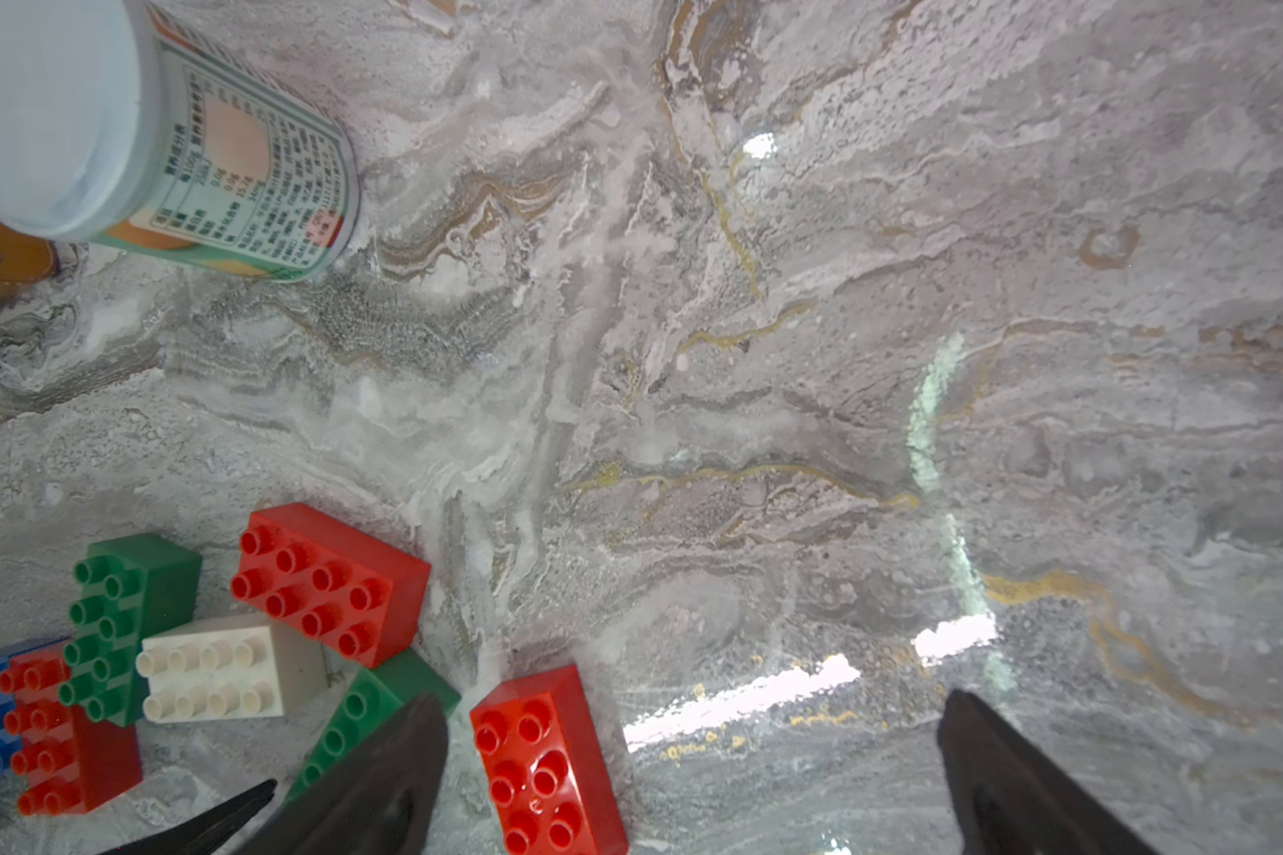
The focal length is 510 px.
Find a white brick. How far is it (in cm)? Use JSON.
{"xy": [234, 667], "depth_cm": 19.1}
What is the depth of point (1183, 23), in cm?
13.6
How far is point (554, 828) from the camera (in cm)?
16.3
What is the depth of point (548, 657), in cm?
18.4
